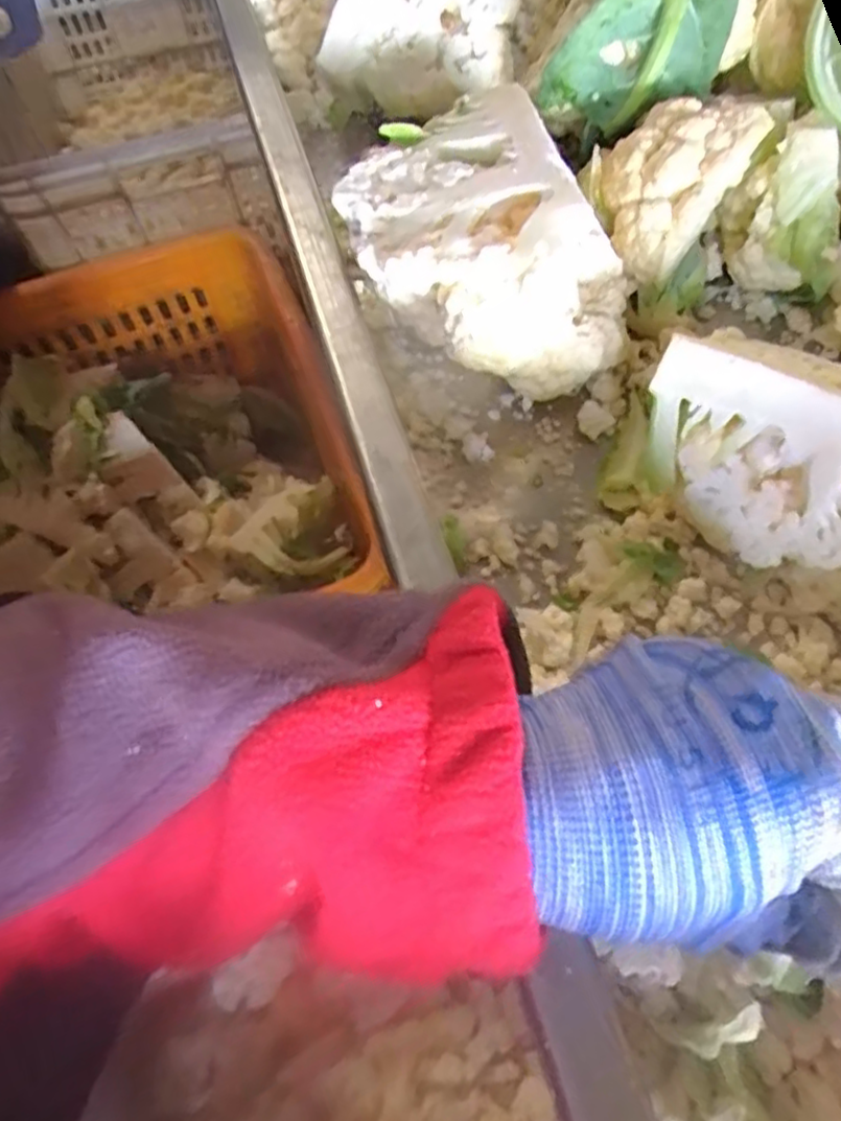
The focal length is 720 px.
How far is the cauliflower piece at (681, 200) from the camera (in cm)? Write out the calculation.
Edge pixels: (766, 106), (634, 286)
Real size ≈ 10.6 cm
Size in the image = √((766 - 634)² + (286 - 106)²) = 223 px
Distance = focal length × real size / size in the image = 720 × 10.6 / 223 = 34.2 cm
